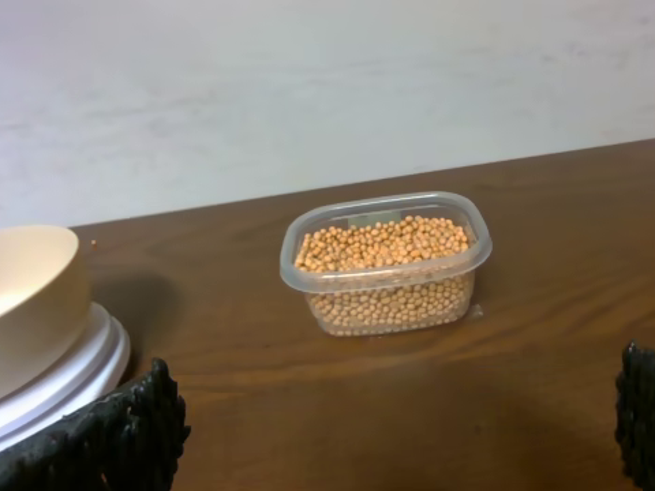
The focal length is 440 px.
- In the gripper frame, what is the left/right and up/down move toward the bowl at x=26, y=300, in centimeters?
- The alignment correction needed for the bowl at x=26, y=300 in the tool frame is 22.0 centimetres left and 7.1 centimetres down.
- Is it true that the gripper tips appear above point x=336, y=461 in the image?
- Yes.
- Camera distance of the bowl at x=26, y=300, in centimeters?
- The bowl at x=26, y=300 lies at roughly 26.6 centimetres from the camera.
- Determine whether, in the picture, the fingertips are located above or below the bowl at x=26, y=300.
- In the picture, the fingertips are below the bowl at x=26, y=300.
